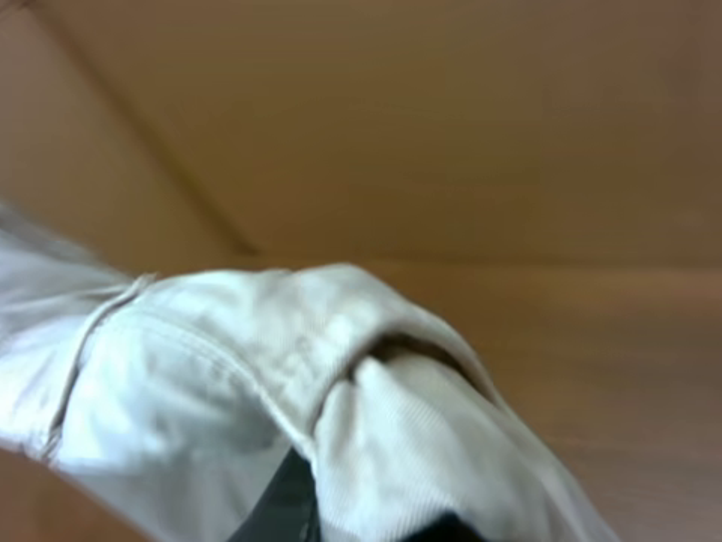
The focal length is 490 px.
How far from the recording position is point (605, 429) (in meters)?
0.540

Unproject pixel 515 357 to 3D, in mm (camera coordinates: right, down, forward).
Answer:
(204, 115, 655)

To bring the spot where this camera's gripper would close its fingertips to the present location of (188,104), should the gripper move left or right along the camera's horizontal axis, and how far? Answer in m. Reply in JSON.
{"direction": "left", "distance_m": 0.300}

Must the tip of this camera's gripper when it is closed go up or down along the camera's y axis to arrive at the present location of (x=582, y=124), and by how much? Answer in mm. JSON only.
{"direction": "up", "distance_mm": 204}

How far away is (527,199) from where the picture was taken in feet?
2.237

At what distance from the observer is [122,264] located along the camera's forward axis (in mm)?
998

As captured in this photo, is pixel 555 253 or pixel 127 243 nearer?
pixel 555 253

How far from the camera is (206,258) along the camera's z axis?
1160 mm

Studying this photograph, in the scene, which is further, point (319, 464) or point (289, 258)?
point (289, 258)

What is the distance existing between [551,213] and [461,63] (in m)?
0.241

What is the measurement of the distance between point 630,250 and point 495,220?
18.3 cm

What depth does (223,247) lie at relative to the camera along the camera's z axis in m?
1.185

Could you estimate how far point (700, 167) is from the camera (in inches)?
21.57

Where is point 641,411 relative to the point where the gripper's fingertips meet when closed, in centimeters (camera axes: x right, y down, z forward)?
(30.8, 11.8, 44.2)

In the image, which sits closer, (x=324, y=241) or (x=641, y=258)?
(x=641, y=258)

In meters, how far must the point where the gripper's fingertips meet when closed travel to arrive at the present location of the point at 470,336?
0.642

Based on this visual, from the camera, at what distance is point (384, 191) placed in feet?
2.600

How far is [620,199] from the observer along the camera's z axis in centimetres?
61.8

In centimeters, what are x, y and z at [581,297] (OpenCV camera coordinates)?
(30.0, 3.6, 67.5)

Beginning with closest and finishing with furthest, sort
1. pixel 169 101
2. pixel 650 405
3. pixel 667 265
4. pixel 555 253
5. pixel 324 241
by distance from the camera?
pixel 650 405 → pixel 667 265 → pixel 555 253 → pixel 169 101 → pixel 324 241

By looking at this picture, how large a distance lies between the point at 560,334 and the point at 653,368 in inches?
4.51

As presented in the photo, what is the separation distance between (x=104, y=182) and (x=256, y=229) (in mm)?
315

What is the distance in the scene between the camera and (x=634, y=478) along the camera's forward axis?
1.626 feet

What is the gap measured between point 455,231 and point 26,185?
76.3cm

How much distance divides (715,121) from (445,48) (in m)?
0.291

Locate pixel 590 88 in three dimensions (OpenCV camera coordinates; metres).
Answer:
(0.249, -0.199, 0.534)

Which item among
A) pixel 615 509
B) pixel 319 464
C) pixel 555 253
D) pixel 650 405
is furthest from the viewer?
pixel 555 253
